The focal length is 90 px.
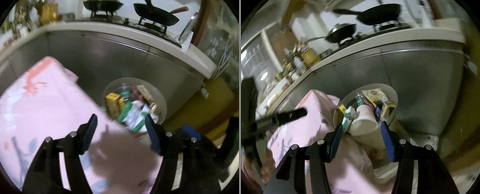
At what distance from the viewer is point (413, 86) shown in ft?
1.226

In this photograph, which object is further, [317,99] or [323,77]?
[323,77]

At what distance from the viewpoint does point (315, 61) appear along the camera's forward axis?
960mm

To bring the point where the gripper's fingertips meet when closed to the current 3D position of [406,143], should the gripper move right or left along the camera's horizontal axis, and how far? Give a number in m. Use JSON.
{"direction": "right", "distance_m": 0.040}

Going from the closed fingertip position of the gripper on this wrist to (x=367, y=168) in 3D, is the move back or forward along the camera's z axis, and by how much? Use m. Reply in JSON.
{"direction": "forward", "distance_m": 0.023}

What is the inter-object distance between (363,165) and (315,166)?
0.139 meters

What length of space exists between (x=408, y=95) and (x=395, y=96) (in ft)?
0.741

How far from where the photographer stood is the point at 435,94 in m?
0.322

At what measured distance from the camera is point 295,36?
35.58 inches

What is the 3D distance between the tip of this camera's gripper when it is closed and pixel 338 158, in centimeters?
9.0

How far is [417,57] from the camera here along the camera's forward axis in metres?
0.274

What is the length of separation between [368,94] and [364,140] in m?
0.143

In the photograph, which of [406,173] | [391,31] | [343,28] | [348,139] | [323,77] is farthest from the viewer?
[323,77]

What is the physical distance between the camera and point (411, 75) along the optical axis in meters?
0.341

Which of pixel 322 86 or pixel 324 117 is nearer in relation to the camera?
pixel 324 117

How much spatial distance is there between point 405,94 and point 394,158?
42.3cm

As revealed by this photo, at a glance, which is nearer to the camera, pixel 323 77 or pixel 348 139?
pixel 348 139

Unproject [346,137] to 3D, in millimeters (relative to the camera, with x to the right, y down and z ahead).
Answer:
(-34, 87, 209)

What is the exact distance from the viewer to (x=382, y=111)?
24.8 centimetres

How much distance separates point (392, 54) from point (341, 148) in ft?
1.224

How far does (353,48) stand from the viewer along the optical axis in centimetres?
38.7

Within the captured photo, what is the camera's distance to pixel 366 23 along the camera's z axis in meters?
0.432

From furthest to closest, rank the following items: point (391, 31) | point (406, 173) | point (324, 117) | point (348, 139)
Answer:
point (391, 31), point (324, 117), point (348, 139), point (406, 173)

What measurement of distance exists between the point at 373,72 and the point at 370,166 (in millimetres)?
410

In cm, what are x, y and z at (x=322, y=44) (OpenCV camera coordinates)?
(-54.9, -81.4, 103.2)

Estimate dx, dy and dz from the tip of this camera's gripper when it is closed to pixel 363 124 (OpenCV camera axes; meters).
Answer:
(0.004, 0.014, 0.080)

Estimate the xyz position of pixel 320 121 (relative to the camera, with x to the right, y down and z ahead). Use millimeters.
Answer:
(-119, 56, 248)
